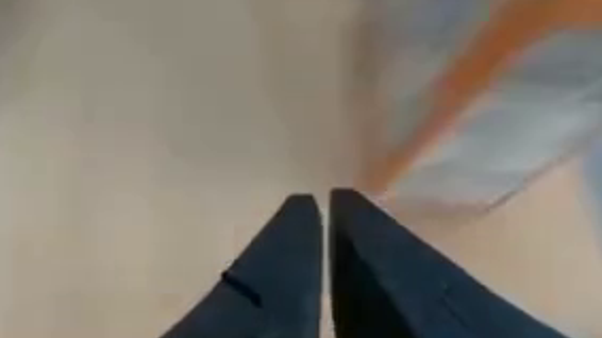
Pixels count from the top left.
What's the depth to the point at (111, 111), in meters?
About 0.216 meters

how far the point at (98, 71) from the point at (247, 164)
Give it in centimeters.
About 5.8 centimeters

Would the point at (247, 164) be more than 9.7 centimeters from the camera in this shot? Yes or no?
Yes

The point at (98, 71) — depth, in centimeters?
About 22.1 centimeters

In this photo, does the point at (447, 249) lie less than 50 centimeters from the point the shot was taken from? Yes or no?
Yes

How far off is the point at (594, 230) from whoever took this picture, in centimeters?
About 23.8 centimeters

